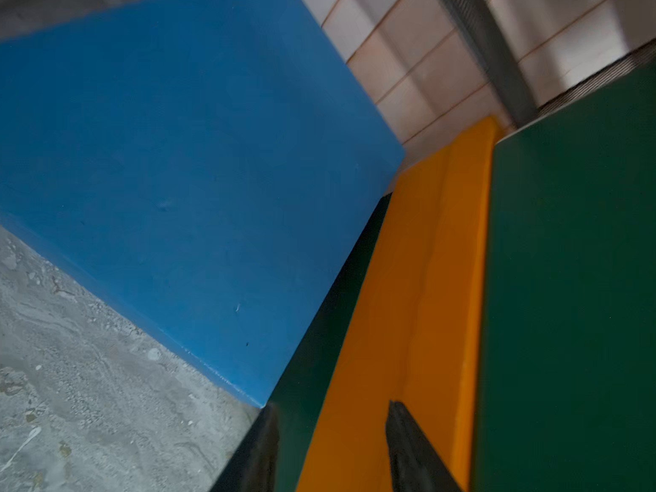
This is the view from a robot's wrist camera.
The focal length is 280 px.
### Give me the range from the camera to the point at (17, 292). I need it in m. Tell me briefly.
From the viewpoint of this photo, the point at (17, 292) is 0.226 m away.

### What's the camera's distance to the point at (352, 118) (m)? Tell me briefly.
The range from the camera to the point at (352, 118) is 0.334 m.

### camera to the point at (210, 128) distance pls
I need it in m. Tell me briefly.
The camera is separated from the point at (210, 128) by 0.225 m.

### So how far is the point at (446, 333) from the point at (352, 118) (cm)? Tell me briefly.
The 3D distance between the point at (446, 333) and the point at (352, 118) comes to 25.3 cm.

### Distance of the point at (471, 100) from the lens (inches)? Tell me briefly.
The point at (471, 100) is at a depth of 14.8 in.

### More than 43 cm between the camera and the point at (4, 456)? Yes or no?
No.

